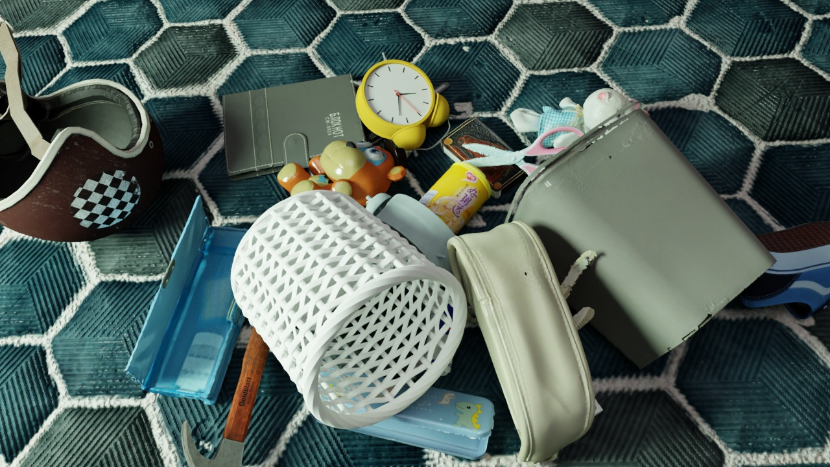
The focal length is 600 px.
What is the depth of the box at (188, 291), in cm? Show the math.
Opposite edges: (234, 227), (165, 395)
Physical span ≈ 22.0 cm
Span in the image = √((234 - 165)² + (395 - 227)²) = 182 px
Distance from the camera = focal length · physical span / span in the image = 600 · 22.0 / 182 = 72.5 cm
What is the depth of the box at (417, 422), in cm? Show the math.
Opposite edges: (351, 429), (476, 459)
Physical span ≈ 14.3 cm
Span in the image = √((476 - 351)² + (459 - 429)²) = 129 px
Distance from the camera = focal length · physical span / span in the image = 600 · 14.3 / 129 = 66.5 cm
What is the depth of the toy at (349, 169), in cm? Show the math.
Opposite edges: (286, 164), (399, 180)
Physical span ≈ 15.5 cm
Span in the image = √((399 - 286)² + (180 - 164)²) = 114 px
Distance from the camera = focal length · physical span / span in the image = 600 · 15.5 / 114 = 81.6 cm
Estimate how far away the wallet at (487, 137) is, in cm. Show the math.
Opposite edges: (454, 128), (515, 184)
Physical span ≈ 11.8 cm
Span in the image = √((515 - 454)² + (184 - 128)²) = 83 px
Distance from the camera = focal length · physical span / span in the image = 600 · 11.8 / 83 = 85.3 cm
